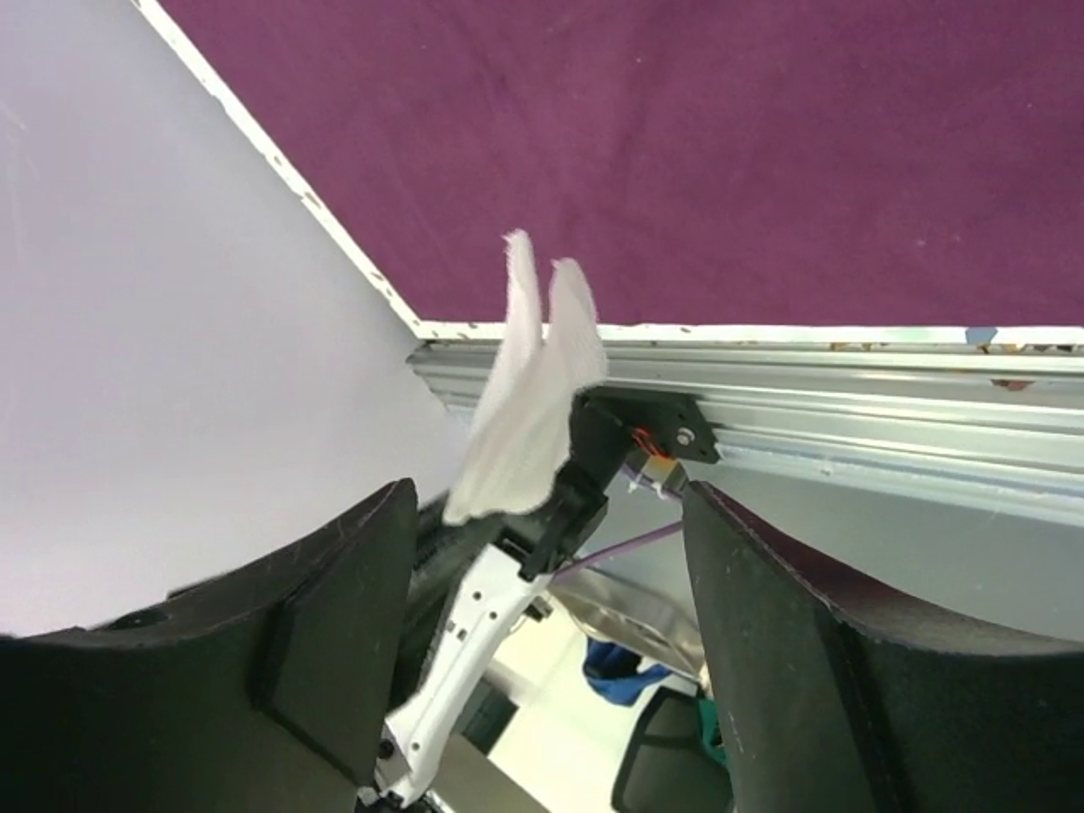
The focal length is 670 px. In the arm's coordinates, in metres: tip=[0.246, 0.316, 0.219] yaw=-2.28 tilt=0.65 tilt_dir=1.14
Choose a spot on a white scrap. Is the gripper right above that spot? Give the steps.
White scrap: at (529, 398)
Going straight down, the gripper lands at: (896, 58)
Error right in the picture: about -0.015 m
Error up in the picture: about 0.012 m (measured parallel to the ground, though from here the point appears below the landing spot)
Picture right, in the arm's axes = (cos(yaw), sin(yaw)) = (cos(-2.28), sin(-2.28)) = (-0.651, -0.759)
Picture up, in the arm's axes = (-sin(yaw), cos(yaw)) = (0.759, -0.651)
Move = error right * picture right + error up * picture up = -0.015 * (-0.651, -0.759) + 0.012 * (0.759, -0.651) = (0.019, 0.004) m
Target = tip + move = (0.246, 0.316) + (0.019, 0.004) = (0.265, 0.320) m
Distance to move = sqrt(0.019^2 + 0.004^2) = 0.019 m
Lined up (within 0.02 m)? 0.019 < 0.02, so yes
